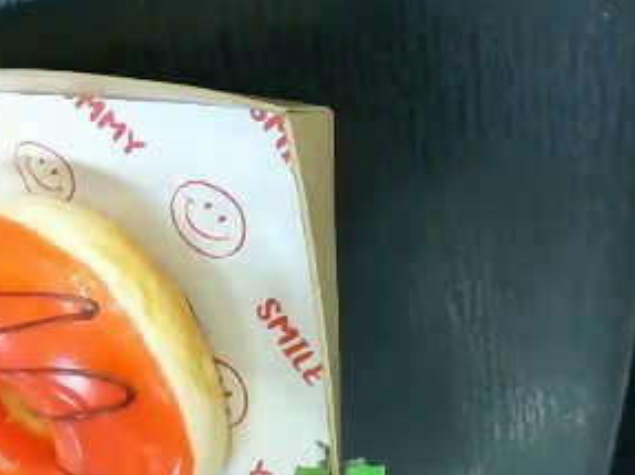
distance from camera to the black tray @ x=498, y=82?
179 mm
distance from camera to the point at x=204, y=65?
182 mm
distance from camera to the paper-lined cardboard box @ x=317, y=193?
138 mm
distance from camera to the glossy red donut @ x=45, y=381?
146 mm
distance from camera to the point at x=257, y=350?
152 mm
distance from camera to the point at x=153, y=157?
140 mm
